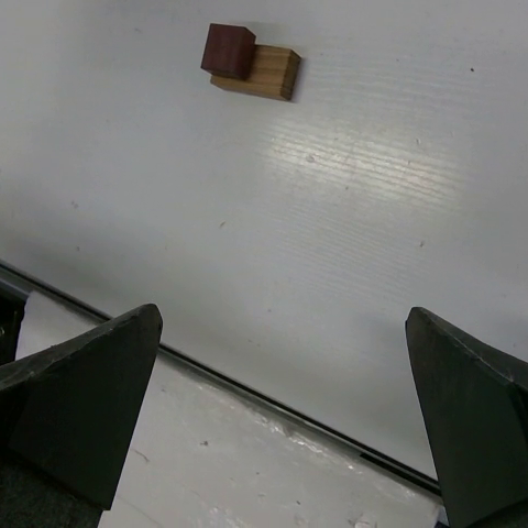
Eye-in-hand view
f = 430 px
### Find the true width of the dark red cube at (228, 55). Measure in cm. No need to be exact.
Roughly 3 cm.

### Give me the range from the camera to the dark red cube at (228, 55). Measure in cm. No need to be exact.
Roughly 28 cm.

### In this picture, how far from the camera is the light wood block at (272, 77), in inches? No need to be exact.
Roughly 11 in.

